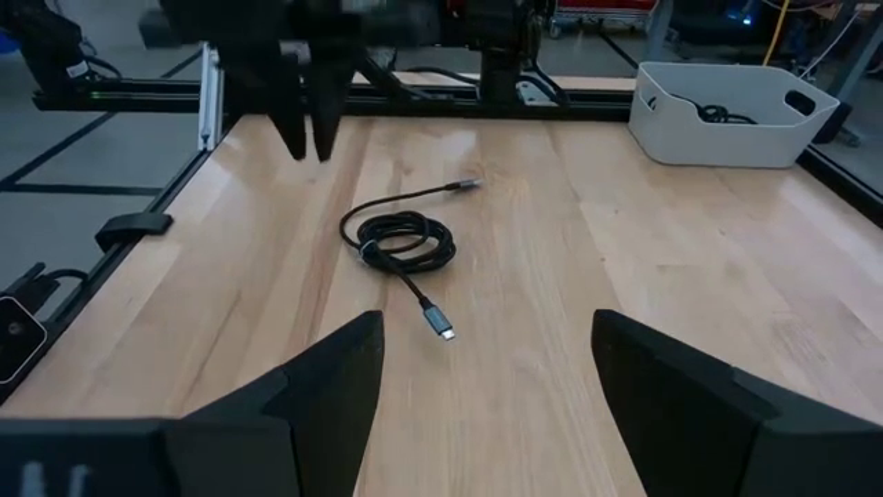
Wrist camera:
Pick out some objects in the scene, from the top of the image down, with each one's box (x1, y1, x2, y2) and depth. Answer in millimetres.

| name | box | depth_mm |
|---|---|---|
| black cable | [357, 54, 435, 101] | 589 |
| black cable | [526, 55, 570, 106] | 619 |
| white plastic bin | [629, 62, 839, 168] | 548 |
| black cable | [647, 95, 759, 124] | 546 |
| black cable | [339, 179, 480, 340] | 392 |

